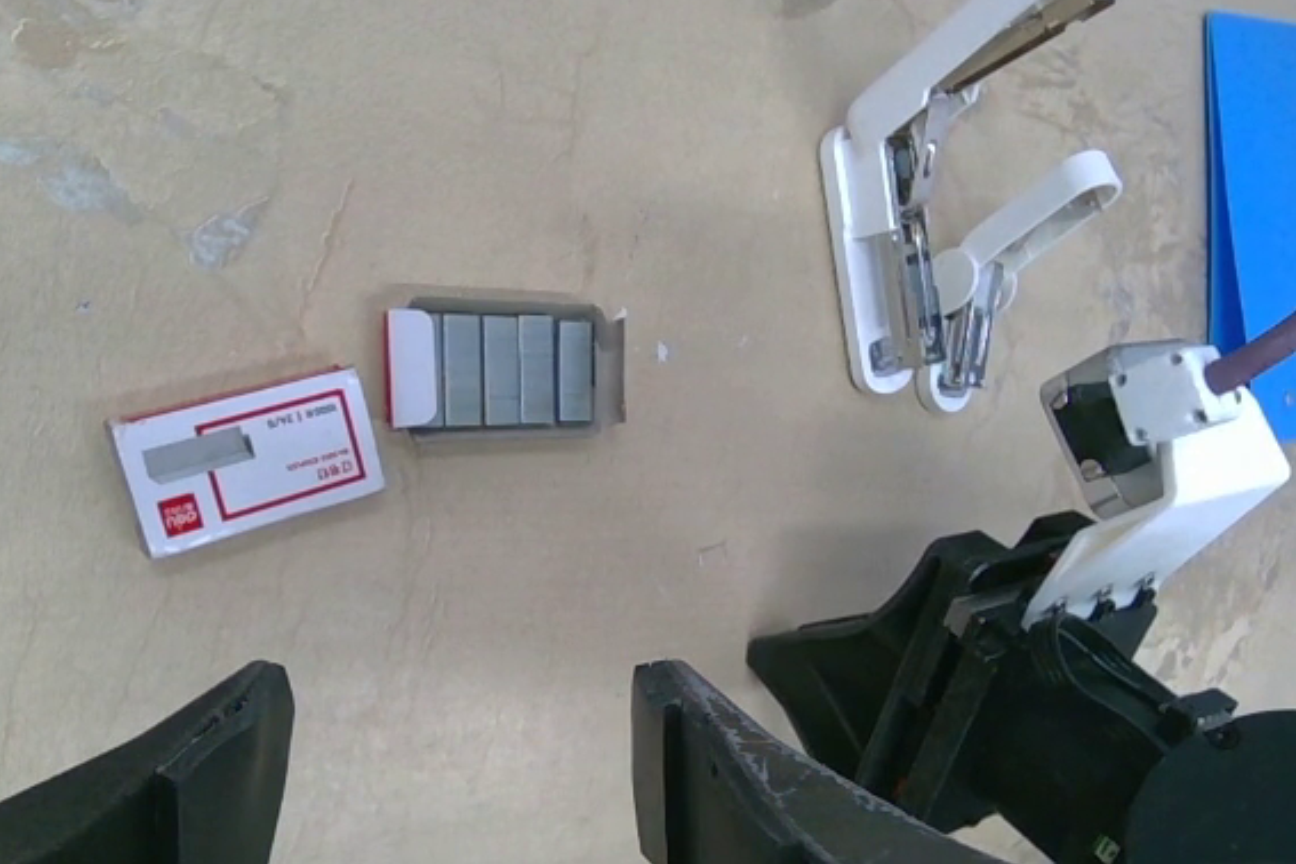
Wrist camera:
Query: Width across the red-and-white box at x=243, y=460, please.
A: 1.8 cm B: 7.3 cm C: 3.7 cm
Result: C
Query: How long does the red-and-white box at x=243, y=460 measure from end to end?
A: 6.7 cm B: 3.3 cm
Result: A
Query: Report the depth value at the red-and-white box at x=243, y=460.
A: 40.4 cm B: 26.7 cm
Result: B
